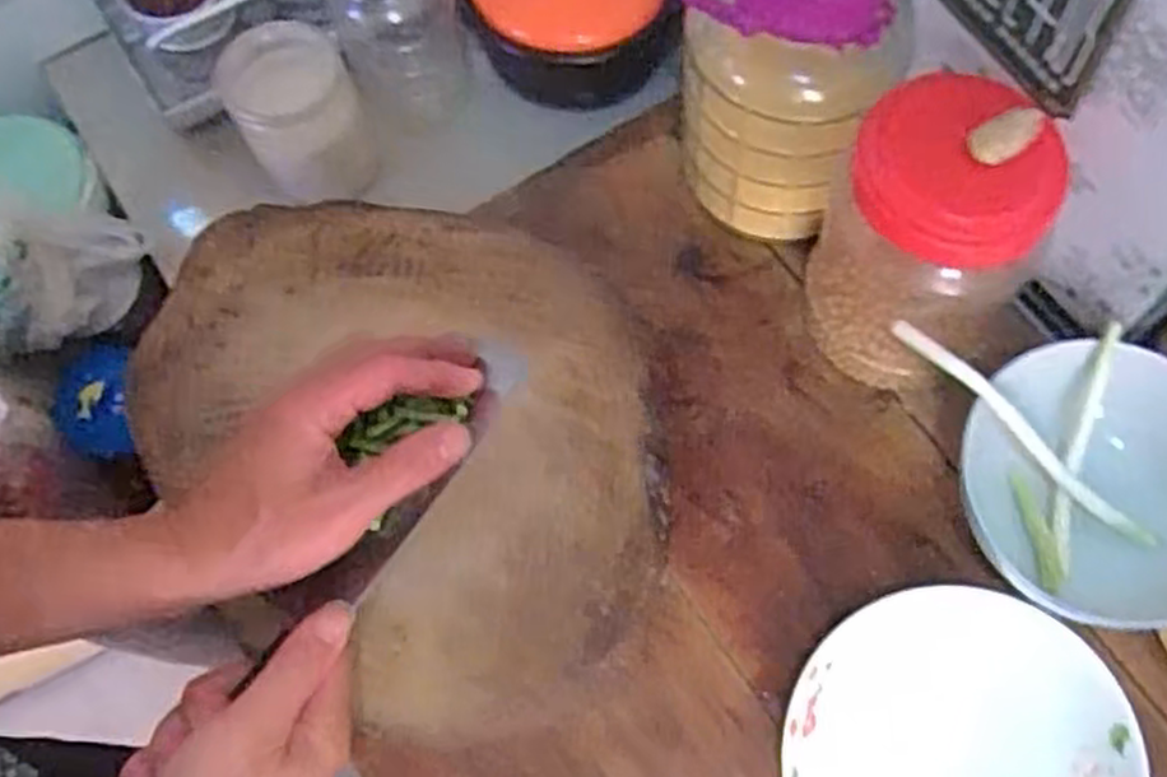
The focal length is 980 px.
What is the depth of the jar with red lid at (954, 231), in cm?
59.1
